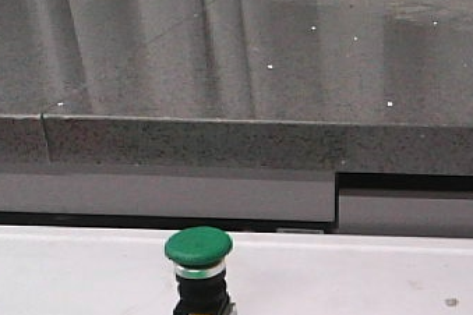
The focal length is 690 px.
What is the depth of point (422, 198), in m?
0.545
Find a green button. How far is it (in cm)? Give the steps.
Pixel: (200, 246)
Edges: (165, 246), (232, 246)
Apparent size = 232 − 165 = 67 px
Real size ≈ 3.7 cm
Depth = focal length × real size / apparent size = 690 × 3.7 / 67 = 38.1 cm
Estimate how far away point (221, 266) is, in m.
0.390
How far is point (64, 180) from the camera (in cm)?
56.1
